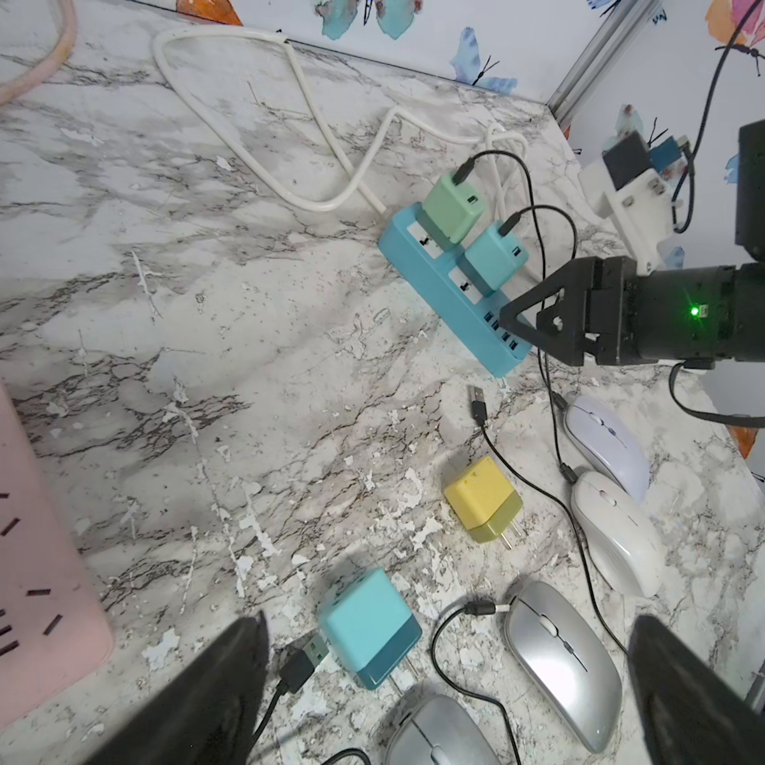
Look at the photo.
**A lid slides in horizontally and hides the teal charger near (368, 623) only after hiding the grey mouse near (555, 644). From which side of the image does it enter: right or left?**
Right.

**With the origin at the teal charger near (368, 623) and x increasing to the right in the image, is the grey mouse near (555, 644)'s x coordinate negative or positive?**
Positive.

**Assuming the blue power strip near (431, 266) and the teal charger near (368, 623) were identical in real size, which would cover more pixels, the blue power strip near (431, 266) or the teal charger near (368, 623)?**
The teal charger.

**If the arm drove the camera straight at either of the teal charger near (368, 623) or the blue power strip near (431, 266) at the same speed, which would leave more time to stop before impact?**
The blue power strip.

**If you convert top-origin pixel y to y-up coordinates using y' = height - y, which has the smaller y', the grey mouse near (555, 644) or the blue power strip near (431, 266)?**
The grey mouse.

